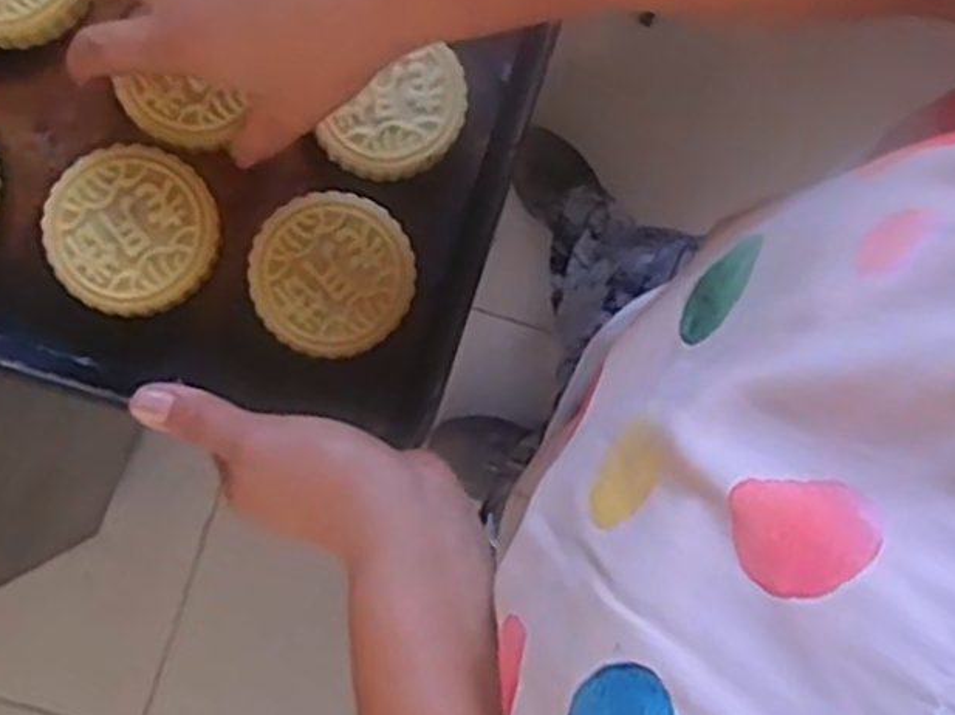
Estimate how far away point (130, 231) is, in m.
0.428
